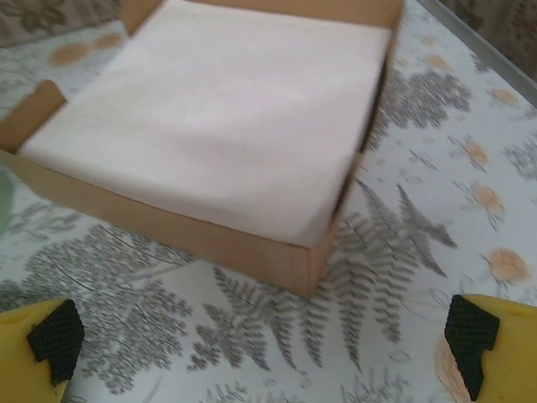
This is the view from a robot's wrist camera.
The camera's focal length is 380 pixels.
Question: If the end effector wanted to touch the napkin box at x=229, y=124, how should it shift along each of its own axes (millimetres)?
Answer: 19 to the left / 2 up / 148 forward

